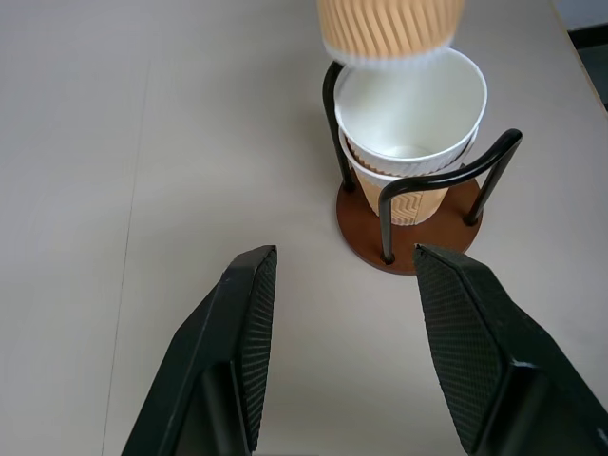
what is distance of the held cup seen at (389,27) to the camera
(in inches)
Maybe 5.4 in.
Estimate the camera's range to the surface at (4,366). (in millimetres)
Looks like 318 mm.
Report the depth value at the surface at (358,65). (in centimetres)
Its depth is about 15.6 cm.
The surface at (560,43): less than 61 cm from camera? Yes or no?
Yes.
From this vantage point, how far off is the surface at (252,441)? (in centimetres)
It's about 7.3 cm away.
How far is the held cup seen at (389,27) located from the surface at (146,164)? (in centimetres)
Roughly 28.5 cm in a straight line.
